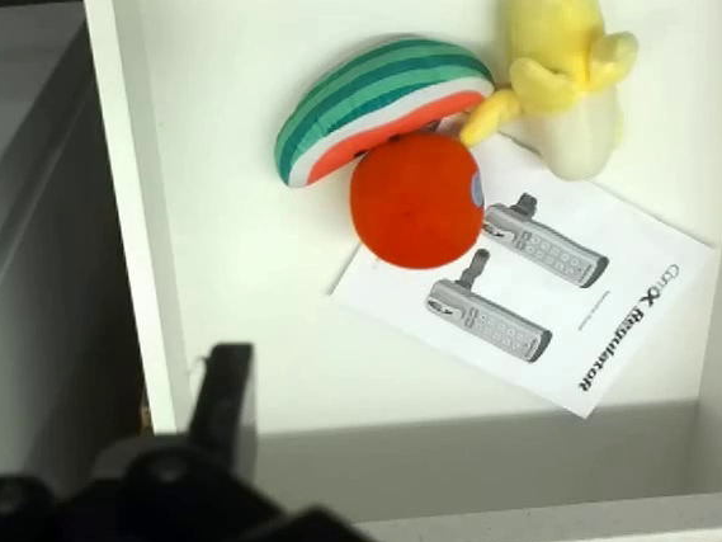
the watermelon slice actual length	0.125 m
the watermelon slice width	0.049 m
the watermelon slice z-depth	0.512 m
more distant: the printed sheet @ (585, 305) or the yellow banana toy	The printed sheet
